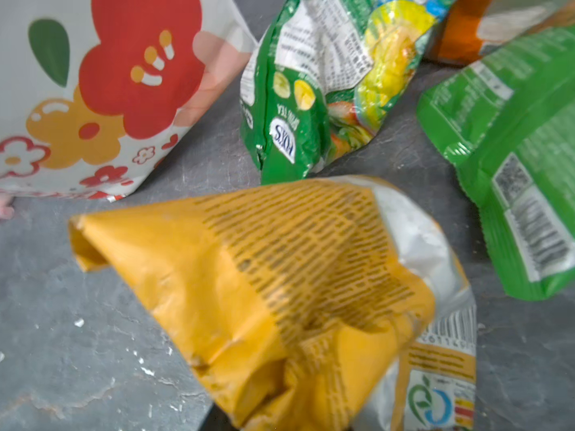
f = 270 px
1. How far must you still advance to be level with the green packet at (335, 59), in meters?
It's 0.104 m.
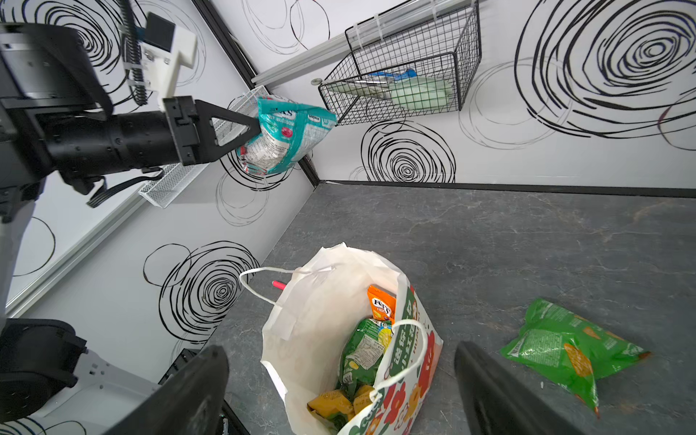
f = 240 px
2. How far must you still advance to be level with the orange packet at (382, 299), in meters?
It's 0.263 m.
